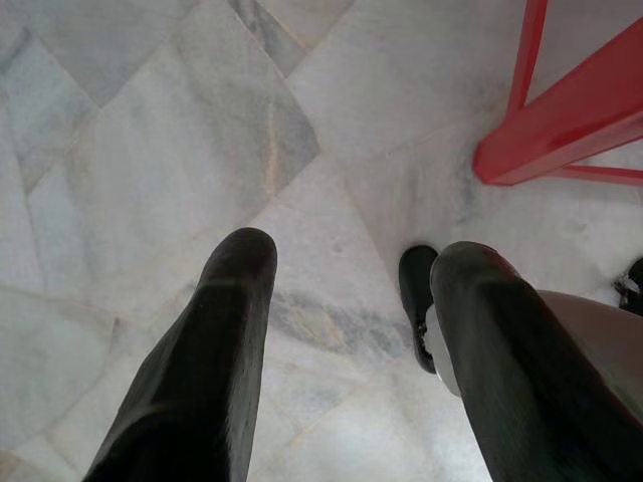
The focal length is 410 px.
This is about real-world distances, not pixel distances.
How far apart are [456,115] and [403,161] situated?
0.104 metres

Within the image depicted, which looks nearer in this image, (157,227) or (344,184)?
(344,184)

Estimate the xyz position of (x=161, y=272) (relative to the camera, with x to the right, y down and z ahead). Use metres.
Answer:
(-0.286, 0.056, 0.728)

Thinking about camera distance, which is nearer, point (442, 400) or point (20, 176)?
point (442, 400)

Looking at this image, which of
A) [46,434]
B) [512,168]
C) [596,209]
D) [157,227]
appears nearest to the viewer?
[512,168]

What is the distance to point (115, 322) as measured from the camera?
0.752 meters

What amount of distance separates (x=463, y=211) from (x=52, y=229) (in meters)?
0.732

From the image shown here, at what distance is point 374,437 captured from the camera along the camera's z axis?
678 mm

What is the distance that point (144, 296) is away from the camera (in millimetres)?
738

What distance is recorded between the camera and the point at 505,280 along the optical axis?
78mm

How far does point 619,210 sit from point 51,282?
96.9 cm

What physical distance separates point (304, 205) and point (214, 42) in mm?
310

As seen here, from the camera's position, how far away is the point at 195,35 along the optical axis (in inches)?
26.80

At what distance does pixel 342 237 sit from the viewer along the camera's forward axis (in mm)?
665

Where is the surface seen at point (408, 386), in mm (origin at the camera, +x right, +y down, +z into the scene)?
(140, 235, 662)

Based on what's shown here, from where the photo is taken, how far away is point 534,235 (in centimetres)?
61.5

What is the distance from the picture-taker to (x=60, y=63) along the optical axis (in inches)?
28.73

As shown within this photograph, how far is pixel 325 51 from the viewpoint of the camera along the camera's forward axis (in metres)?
0.646

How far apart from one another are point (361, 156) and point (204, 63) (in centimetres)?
30.7

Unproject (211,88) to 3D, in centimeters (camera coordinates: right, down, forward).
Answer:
(-18.5, -25.6, 68.4)

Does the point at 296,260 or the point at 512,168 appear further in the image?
the point at 296,260

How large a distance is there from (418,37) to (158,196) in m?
0.502

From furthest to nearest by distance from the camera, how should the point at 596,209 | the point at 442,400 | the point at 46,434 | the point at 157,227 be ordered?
the point at 46,434, the point at 157,227, the point at 442,400, the point at 596,209
